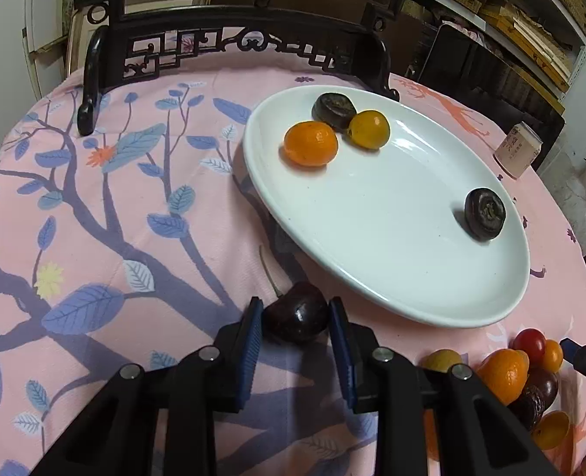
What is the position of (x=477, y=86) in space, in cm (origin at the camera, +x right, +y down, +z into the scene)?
(153.9, -125.7, 155.2)

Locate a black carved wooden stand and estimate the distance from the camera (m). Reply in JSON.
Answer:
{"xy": [224, 43], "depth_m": 0.238}

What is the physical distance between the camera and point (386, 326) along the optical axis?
13.9 cm

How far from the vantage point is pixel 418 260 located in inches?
6.52

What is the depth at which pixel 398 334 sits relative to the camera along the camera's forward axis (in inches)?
5.42

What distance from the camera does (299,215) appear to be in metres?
0.16

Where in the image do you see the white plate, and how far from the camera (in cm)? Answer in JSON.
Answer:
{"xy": [385, 238], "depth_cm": 17.1}

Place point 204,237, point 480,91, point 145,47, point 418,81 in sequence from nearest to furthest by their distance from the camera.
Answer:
point 204,237, point 145,47, point 418,81, point 480,91

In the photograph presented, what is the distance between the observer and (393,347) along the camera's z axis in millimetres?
133

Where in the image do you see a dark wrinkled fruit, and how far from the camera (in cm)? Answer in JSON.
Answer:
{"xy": [334, 110], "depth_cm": 21.7}

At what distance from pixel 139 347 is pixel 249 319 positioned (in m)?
0.06

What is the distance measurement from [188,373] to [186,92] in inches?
10.01

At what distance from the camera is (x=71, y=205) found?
0.14 m

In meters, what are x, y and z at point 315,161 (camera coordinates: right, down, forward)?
(0.015, -0.052, 0.175)

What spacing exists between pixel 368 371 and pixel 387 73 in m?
0.37

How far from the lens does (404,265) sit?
0.16m

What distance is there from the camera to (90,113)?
0.555ft

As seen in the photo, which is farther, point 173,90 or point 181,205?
point 173,90

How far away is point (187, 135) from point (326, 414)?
21.2cm

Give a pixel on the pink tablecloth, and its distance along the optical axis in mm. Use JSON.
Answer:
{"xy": [129, 238], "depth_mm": 135}

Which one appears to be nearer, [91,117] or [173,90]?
[91,117]

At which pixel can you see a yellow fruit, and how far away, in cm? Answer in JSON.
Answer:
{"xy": [369, 129], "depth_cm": 20.7}

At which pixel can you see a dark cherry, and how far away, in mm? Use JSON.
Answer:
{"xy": [297, 317], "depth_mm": 111}
